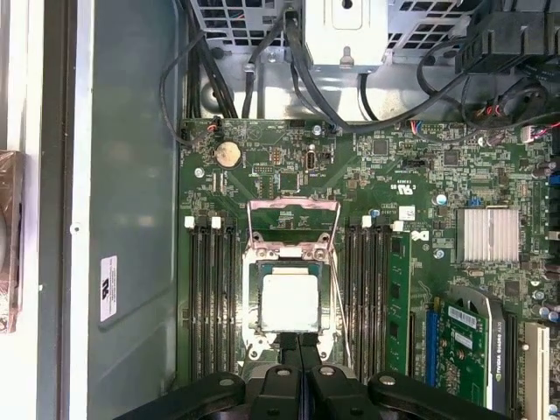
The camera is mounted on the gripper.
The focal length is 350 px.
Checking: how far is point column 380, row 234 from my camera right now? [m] 0.28
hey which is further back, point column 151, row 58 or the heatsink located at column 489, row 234 heatsink located at column 489, row 234
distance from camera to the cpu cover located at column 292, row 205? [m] 0.28
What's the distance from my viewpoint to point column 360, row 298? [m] 0.28
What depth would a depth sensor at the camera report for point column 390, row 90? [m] 0.29
